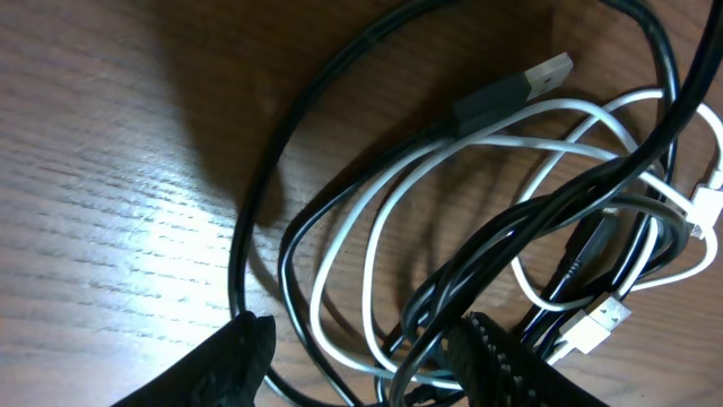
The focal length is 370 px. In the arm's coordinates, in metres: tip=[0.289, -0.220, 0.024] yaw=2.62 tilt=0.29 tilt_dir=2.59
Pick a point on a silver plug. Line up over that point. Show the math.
Silver plug: pixel (550, 72)
Going straight down, the gripper lands at: (335, 266)
Error right in the image ≈ 0.065 m
Error up in the image ≈ 0.061 m
Image right, in the arm's axes = (cos(yaw), sin(yaw)) = (cos(2.62), sin(2.62)) = (-0.867, 0.498)
Image up, in the arm's axes = (-sin(yaw), cos(yaw)) = (-0.498, -0.867)
Move = error right × image right + error up × image up = 0.065 × (-0.867, 0.498) + 0.061 × (-0.498, -0.867) = (-0.087, -0.021) m
Target = tip + move = (0.289, -0.220) + (-0.087, -0.021) = (0.202, -0.241) m
Distance to move = √((-0.087)² + (-0.021)²) = 0.089 m
Lined up to begin with (within 0.02 m)? 0.089 ≥ 0.02, so no
